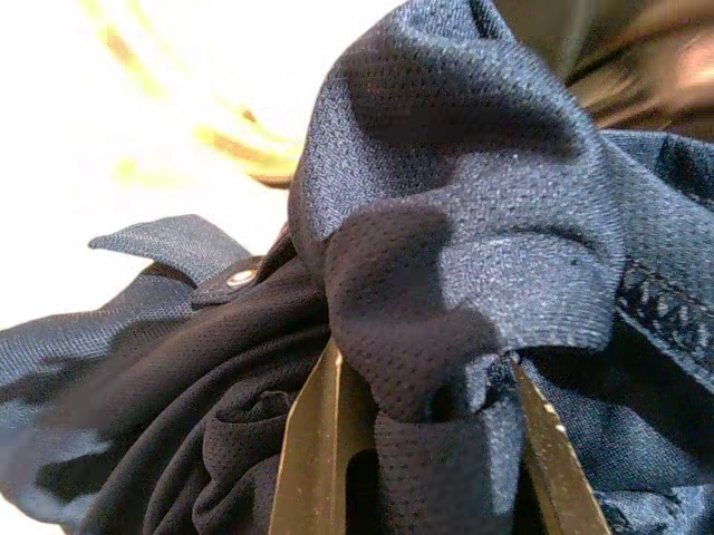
The spot at <311, 469> vs the spot at <611, 76>, which is nearer the lens?

the spot at <311, 469>

What is the distance between the spot at <505, 304> and the spot at <611, 76>, measured point to point?

296 millimetres

Check if the spot at <505, 304> is closer to camera than the spot at <129, 68>. True or false?

true

